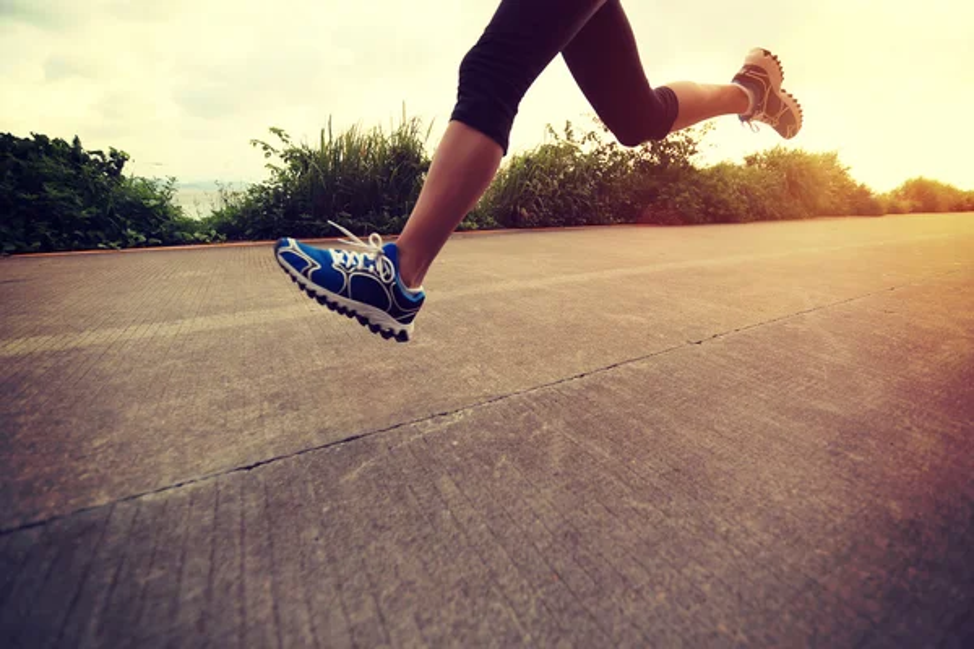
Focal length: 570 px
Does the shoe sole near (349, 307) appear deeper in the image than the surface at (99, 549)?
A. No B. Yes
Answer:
B
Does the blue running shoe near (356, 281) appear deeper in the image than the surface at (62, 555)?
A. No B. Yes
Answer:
B
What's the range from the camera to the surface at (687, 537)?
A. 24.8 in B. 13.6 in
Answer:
A
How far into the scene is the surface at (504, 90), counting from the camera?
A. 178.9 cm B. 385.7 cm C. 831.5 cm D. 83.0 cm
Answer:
D
